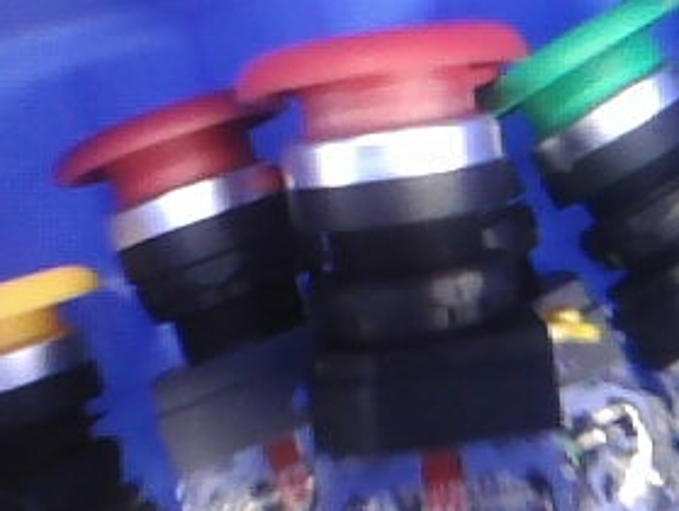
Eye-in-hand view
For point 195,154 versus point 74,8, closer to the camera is point 195,154.
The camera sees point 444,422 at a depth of 0.143 m.
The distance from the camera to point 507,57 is 0.143 m.
